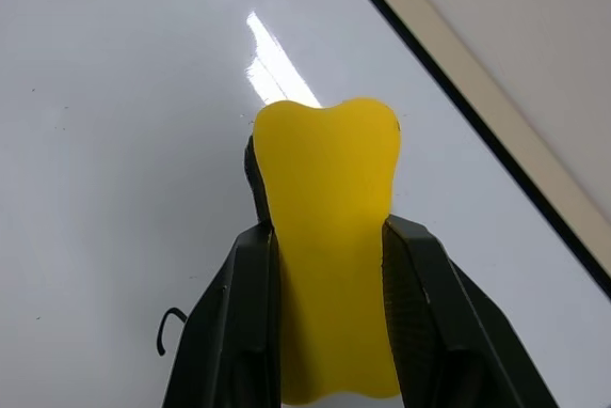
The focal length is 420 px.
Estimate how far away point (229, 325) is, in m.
0.065
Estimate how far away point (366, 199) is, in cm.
9.5
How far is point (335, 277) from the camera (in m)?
0.091
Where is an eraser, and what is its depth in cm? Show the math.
Location: (330, 270)
Edges: (324, 108), (347, 392)
Apparent size = √((347 − 324)² + (392 − 108)²) = 285 px
Actual size ≈ 6.4 cm
Distance = focal length × actual size ÷ apparent size = 420 × 6.4 ÷ 285 = 9.4 cm
